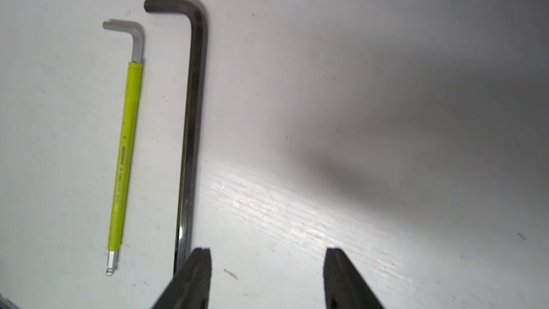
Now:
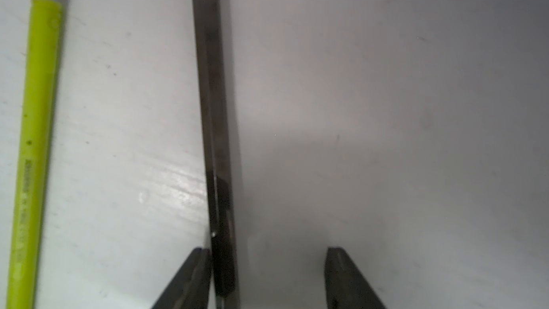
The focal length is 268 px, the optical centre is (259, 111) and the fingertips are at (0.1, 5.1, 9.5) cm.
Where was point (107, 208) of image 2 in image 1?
[160, 176]
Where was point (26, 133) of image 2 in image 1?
[123, 132]
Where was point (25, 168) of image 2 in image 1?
[122, 151]
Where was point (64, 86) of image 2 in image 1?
[141, 107]
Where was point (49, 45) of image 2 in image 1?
[135, 86]
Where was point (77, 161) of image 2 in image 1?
[147, 149]
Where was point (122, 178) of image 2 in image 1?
[168, 159]
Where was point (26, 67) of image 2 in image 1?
[124, 97]
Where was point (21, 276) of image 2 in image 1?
[117, 210]
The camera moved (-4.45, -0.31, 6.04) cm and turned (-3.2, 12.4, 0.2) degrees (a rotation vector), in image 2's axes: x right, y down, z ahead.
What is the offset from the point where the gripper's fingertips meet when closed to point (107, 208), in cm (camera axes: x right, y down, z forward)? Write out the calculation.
Same point in image 1: (160, 176)
Lens distortion: small
Without the rotation = (160, 176) rotated by (3.2, -12.4, -0.2) degrees = (89, 167)
Disparity in y = 167 − 208 = -41 px
Pixels from centre = 167 − 111 = 56 px
Depth = (focal length × move down − pixels from centre × move ahead) / disparity = (268 × (-0.31) − 56 × 6.04) / (-41) = (-83.08 − 338.24) / (-41) = -421.32 / (-41) = 10.3 cm
Right of the camera ≈ -5.9 cm
Down from the camera ≈ 3.5 cm
Offset = (right, down, depth) − fingertips = (-5.9, 3.5, 10.3) − (0.1, 5.1, 9.5) = (-6.0, -1.6, 0.8) cm
Would the fingertips close on that exact spot? no
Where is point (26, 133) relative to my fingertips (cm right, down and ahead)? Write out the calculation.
Same point in image 1: (123, 132)
Lens distortion: small
Without the rotation = (123, 132) rotated by (3.2, -12.4, -0.2) degrees = (40, 120)
Disparity in x = 40 − 26 = 14 px
Pixels from centre = 40 − 259 = -219 px
Depth = (focal length × move right − pixels from centre × move ahead) / disparity = (268 × (-4.45) − (-219) × 6.04) / 14 = (-1192.6 − (-1322.76)) / 14 = 130.16 / 14 = 9.3 cm
Right of the camera = (x − centre x) × depth / focal length = (26 − 259) × 9.3 / 268 = -8.1 cm
Down from the camera = (y − centre y) × depth / focal length = (133 − 111) × 9.3 / 268 = 0.8 cm
Offset = (right, down, depth) − fingertips = (-8.1, 0.8, 9.3) − (0.1, 5.1, 9.5) = (-8.2, -4.3, -0.2) cm
Would the fingertips close on that exact spot? no
